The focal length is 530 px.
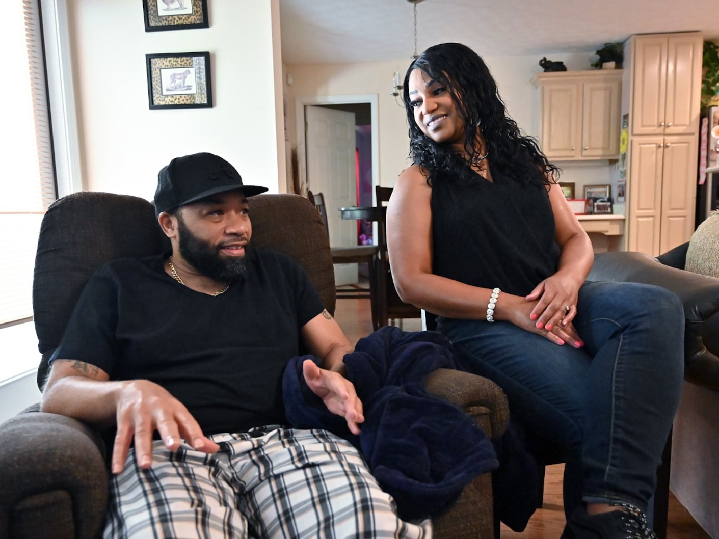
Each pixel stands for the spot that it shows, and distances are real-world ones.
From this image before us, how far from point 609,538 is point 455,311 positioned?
1.87 feet

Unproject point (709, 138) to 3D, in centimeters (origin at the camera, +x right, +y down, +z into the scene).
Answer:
(330, -123, 499)

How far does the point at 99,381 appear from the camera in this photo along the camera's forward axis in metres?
1.07

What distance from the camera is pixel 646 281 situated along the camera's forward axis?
1.41 meters

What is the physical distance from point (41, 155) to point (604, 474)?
2773 mm

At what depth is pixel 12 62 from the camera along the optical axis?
8.02 feet

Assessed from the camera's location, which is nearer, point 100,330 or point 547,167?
point 100,330

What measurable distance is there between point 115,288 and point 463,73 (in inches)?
39.8

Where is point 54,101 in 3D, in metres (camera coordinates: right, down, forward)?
(-1.52, -0.84, 2.68)

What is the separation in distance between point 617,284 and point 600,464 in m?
0.42

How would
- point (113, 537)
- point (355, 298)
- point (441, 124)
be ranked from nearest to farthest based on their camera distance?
point (113, 537) → point (441, 124) → point (355, 298)

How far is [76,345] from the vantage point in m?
1.10

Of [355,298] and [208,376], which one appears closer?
[208,376]

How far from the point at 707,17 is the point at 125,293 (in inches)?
211

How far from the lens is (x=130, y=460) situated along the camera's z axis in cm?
92

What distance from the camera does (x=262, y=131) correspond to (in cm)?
273

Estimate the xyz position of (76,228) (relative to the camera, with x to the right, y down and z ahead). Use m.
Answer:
(-0.70, -0.10, 1.33)

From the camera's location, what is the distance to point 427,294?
4.39ft

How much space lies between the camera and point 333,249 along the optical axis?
377 centimetres

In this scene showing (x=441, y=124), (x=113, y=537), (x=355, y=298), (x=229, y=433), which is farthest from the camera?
(x=355, y=298)

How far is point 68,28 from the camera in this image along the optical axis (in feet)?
8.77

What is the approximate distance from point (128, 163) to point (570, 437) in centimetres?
251

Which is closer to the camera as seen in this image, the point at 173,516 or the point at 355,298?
the point at 173,516
